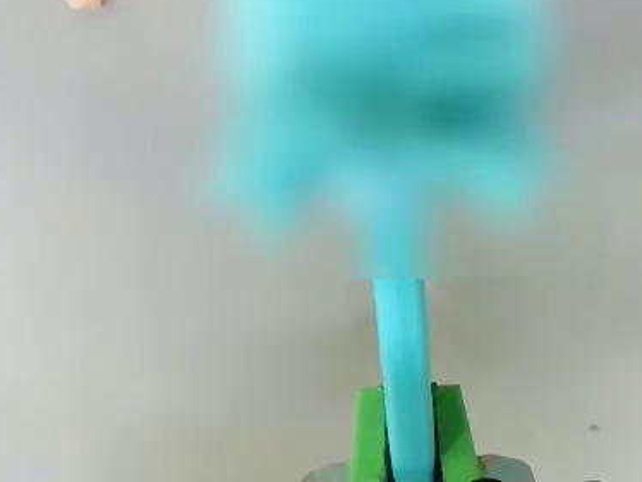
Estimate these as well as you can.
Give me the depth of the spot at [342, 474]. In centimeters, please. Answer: 11.7 cm
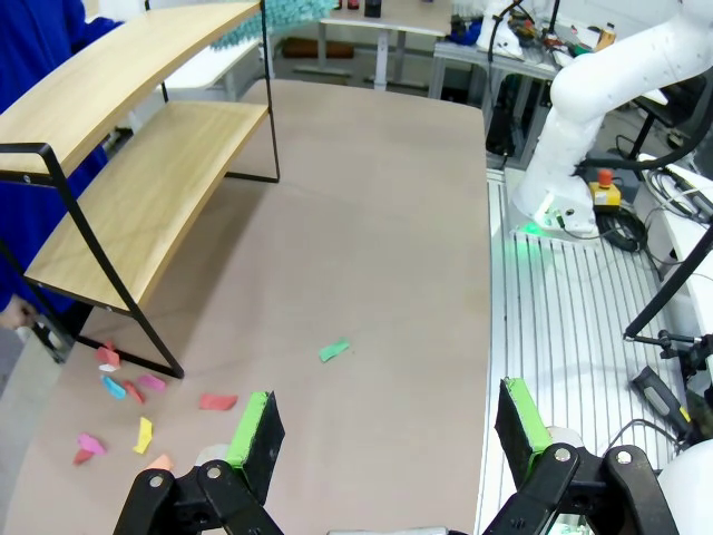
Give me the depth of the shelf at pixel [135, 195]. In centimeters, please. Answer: 46.9 cm
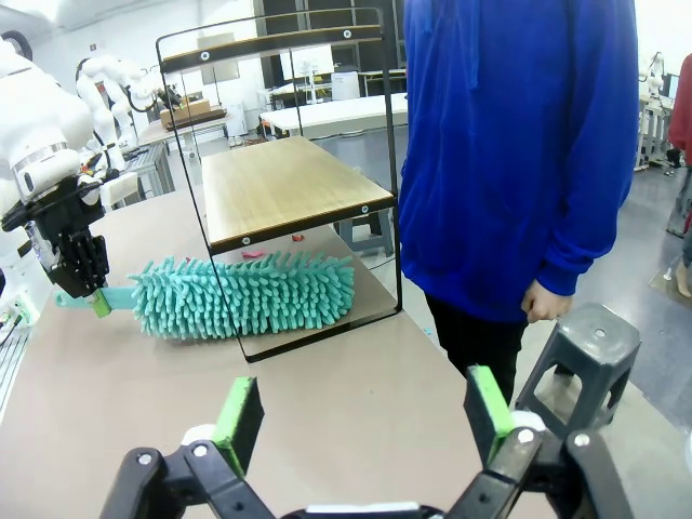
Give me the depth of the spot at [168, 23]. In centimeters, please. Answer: 465.1 cm
